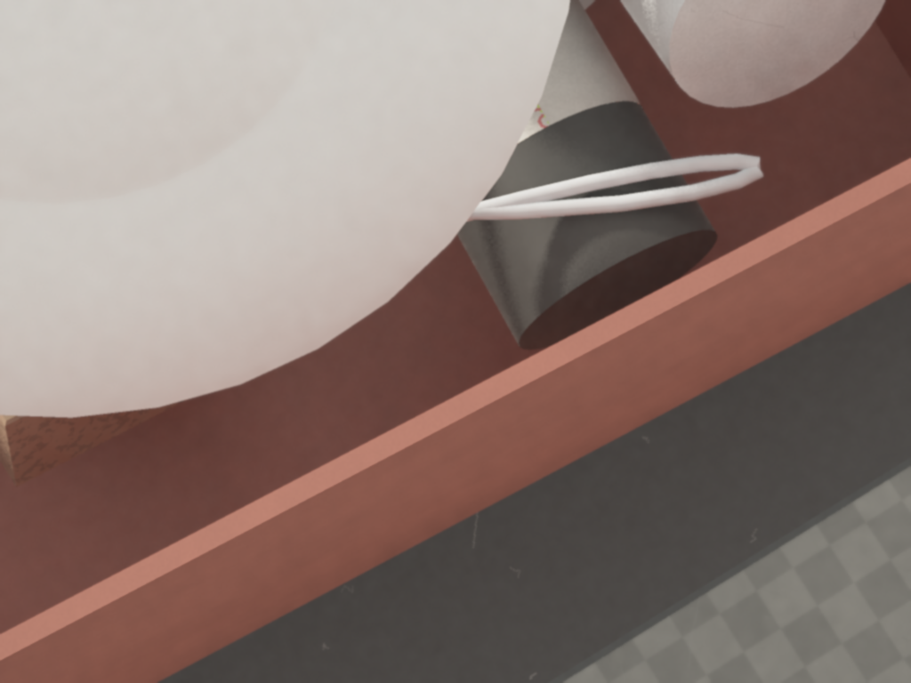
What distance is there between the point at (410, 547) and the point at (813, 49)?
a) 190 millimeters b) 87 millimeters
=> a)
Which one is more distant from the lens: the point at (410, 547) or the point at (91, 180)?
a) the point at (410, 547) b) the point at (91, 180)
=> a)
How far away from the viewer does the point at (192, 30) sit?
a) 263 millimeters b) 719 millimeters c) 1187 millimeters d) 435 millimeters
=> d)
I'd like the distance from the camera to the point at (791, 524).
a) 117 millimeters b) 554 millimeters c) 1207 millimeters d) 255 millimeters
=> b)
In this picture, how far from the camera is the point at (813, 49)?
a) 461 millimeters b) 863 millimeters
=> a)
